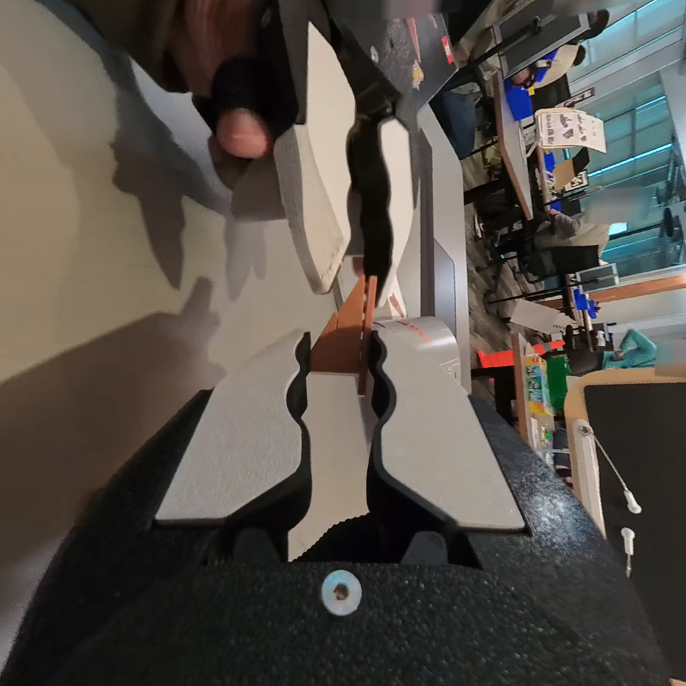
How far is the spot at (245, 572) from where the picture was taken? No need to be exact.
The spot at (245, 572) sits about 5 centimetres away.
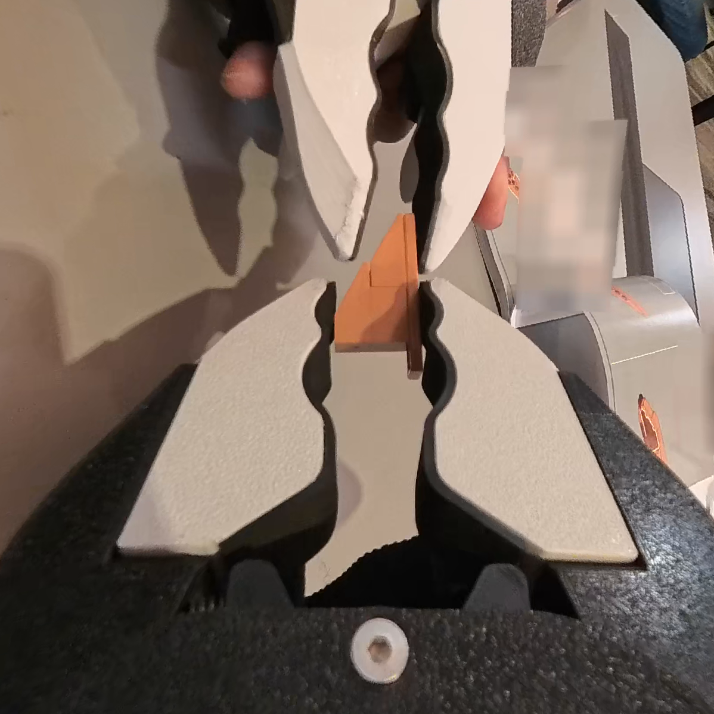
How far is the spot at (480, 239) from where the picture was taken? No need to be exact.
The spot at (480, 239) sits about 30 centimetres away.
